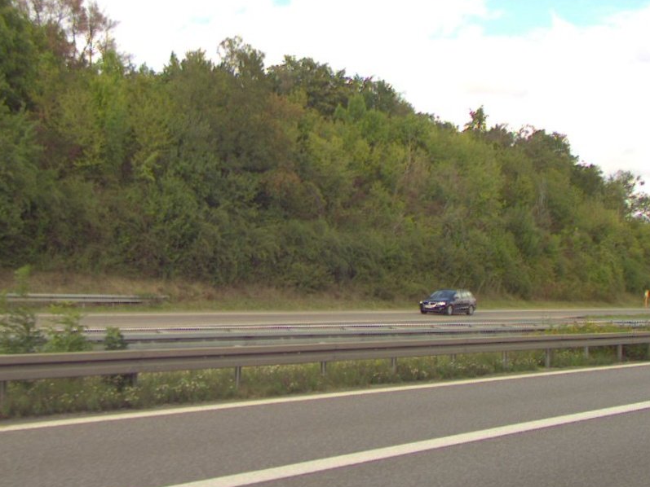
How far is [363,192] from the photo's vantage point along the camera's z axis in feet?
219

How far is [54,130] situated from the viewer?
43376 millimetres

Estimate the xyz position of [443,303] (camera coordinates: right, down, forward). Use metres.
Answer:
(6.62, 3.36, 47.96)

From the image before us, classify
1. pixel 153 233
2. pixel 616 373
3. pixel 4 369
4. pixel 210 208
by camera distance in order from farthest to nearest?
pixel 210 208 > pixel 153 233 > pixel 616 373 > pixel 4 369

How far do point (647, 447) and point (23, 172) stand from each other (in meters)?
31.7

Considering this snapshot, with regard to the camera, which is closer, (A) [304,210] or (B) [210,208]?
(B) [210,208]

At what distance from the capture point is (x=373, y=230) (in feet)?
196

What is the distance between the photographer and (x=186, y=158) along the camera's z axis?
1832 inches

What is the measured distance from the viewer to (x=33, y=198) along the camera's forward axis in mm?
35644

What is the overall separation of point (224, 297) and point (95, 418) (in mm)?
34717

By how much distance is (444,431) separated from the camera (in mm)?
9260

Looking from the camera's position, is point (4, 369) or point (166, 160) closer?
point (4, 369)

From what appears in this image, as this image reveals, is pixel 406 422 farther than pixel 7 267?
No

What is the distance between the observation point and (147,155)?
46.0m

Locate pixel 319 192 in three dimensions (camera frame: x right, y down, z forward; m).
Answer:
(-0.57, -3.56, 60.27)

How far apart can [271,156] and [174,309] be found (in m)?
17.5

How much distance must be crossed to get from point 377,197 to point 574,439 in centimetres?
6469

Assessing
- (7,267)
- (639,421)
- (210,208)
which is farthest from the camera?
(210,208)

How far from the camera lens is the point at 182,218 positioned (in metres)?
42.7

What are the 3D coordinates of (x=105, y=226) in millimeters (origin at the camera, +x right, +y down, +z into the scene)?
(-11014, -865, 39651)

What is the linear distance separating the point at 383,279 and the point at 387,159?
2022cm

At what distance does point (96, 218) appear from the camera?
3816cm

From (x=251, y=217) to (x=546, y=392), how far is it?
3863 centimetres
